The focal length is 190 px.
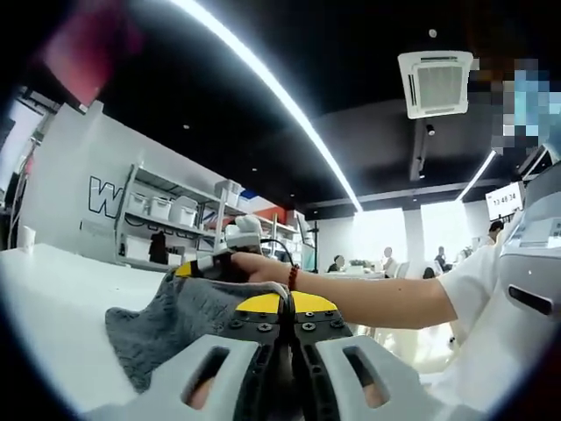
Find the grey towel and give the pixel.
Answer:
[161,330]

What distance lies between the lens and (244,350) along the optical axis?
0.05 meters

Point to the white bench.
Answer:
[49,302]

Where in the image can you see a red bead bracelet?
[292,275]

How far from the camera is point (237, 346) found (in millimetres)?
54

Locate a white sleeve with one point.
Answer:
[470, 288]

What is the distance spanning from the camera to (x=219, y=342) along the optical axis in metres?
0.05
